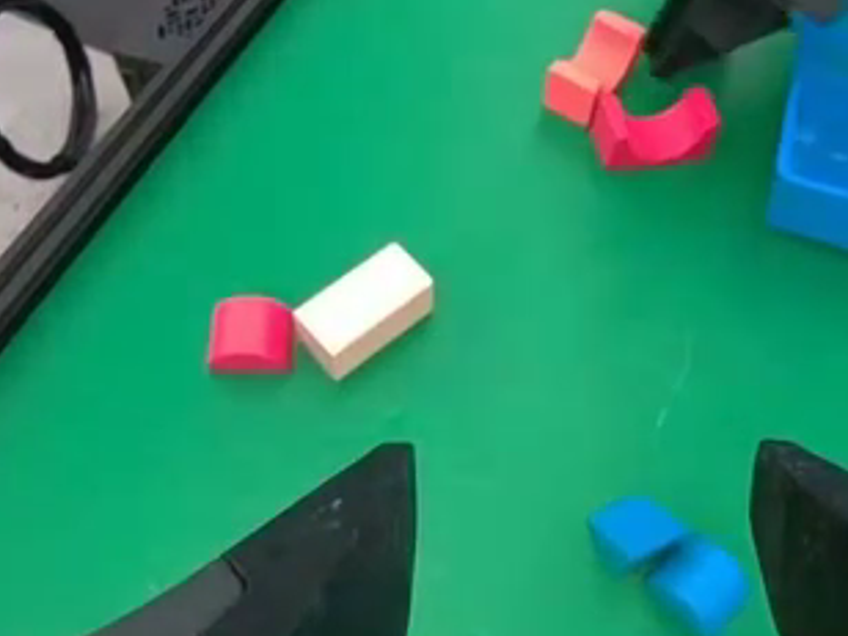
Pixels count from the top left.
1. Find the true width of the small blue block at pixel (700, 579). Use cm.
3.4
2. Find the true width of the red block at pixel (254, 318). Use cm.
3.7
3. How far are the small blue block at pixel (700, 579) and the red block at pixel (254, 318) from each other? Use cm.
22.7
4. From the camera, how far is the small blue block at pixel (700, 579)? Use cm.
37.2
